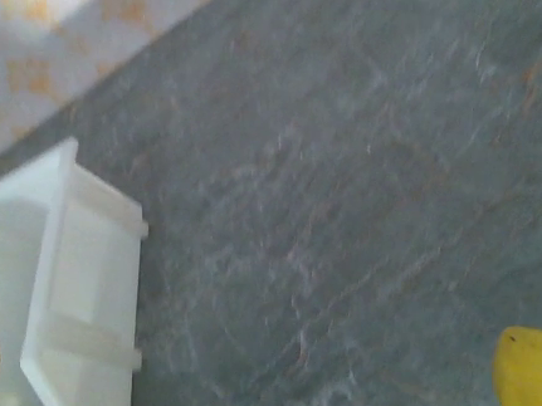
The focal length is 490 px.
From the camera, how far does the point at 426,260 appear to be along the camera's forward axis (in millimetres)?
233

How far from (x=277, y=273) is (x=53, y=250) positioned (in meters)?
0.122

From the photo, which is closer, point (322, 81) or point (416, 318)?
point (416, 318)

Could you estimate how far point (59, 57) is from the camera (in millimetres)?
508

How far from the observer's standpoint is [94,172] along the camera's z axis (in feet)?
1.383

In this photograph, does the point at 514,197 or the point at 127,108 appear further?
the point at 127,108

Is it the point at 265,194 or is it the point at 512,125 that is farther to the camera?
the point at 265,194

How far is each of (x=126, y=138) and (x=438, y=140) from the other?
26.9cm

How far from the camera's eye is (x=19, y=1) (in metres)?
0.452

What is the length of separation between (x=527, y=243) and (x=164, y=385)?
0.657 feet

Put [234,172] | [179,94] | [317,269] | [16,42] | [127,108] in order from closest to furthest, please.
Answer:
[317,269], [234,172], [179,94], [127,108], [16,42]

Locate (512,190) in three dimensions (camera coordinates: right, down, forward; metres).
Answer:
(0.109, -0.006, 0.226)

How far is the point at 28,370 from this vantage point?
230mm

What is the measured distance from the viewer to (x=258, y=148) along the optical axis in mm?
327

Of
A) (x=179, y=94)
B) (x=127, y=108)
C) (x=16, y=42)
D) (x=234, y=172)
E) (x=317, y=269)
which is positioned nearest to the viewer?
(x=317, y=269)

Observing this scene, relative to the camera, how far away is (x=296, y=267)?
26.9 centimetres

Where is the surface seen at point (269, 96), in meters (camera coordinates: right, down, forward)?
(-0.001, -0.076, 0.345)

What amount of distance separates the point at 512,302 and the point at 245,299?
0.133 meters

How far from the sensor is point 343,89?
309 mm

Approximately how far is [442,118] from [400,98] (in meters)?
0.030

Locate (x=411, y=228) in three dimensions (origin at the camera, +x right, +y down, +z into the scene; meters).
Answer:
(0.068, 0.012, 0.244)

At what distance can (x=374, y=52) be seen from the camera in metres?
0.311

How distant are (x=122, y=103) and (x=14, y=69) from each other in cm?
15.7
